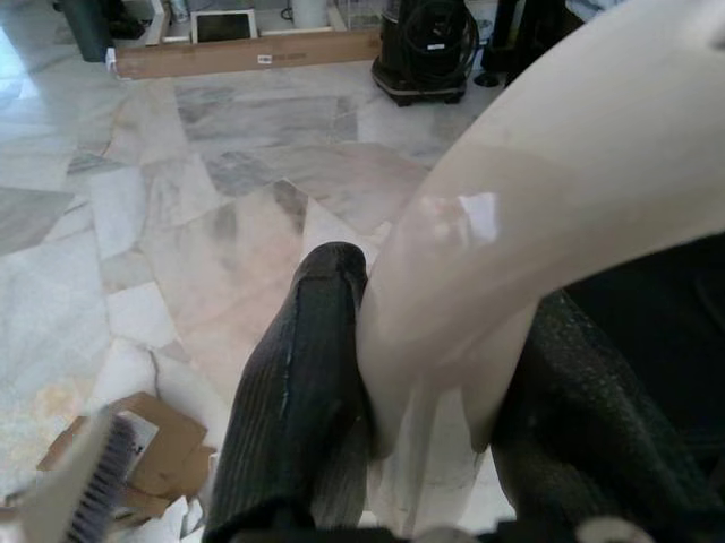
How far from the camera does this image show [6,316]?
95.9cm

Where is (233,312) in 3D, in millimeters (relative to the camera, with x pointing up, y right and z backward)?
(-99, -273, -969)

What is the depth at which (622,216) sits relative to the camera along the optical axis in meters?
0.065

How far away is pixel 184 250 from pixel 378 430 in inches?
43.56

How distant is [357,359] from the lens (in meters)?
0.068

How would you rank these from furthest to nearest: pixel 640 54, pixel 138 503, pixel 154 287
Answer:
pixel 154 287 > pixel 138 503 > pixel 640 54

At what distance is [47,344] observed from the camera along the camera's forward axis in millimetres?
914

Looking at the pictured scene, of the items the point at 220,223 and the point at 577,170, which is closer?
the point at 577,170

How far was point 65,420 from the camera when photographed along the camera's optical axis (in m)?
0.813

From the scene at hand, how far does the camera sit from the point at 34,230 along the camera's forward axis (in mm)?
1130

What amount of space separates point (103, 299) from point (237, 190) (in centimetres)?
43.4

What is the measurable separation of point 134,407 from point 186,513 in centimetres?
18.4

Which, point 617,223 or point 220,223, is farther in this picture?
point 220,223

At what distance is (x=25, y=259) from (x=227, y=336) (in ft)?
1.815

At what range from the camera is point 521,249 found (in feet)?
0.238

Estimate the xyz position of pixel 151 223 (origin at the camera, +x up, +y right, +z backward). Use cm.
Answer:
(10.8, -53.3, -115.2)

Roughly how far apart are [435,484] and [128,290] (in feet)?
3.500

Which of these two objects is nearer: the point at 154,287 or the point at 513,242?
the point at 513,242

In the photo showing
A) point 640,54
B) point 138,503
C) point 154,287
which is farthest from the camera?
point 154,287

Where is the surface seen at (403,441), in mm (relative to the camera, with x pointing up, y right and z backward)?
(-27, 6, -70)

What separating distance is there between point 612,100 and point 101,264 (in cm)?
118.2

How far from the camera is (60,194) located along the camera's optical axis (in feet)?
4.017

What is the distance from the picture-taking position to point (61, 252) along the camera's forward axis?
108.1 cm
